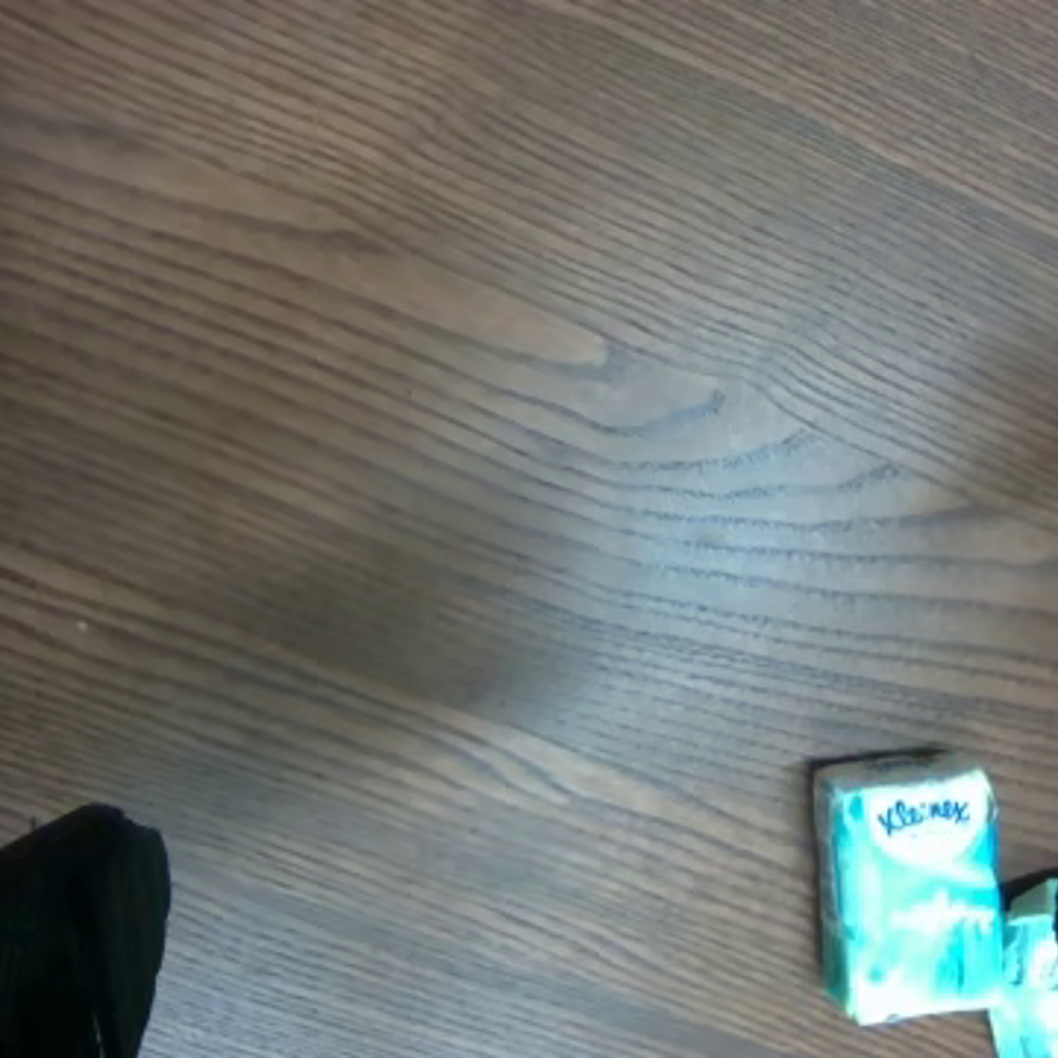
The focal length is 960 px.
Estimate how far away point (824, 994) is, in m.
0.315
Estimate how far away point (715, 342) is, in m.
0.297
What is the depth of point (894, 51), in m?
0.300
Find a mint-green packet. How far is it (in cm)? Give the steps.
Position in the image: (903, 806)
Edge pixels: (822, 894), (998, 884)
Size in the image = √((998 - 822)² + (894 - 884)²) = 176 px
True size ≈ 5.2 cm
Depth = focal length × true size / size in the image = 960 × 5.2 / 176 = 28.4 cm
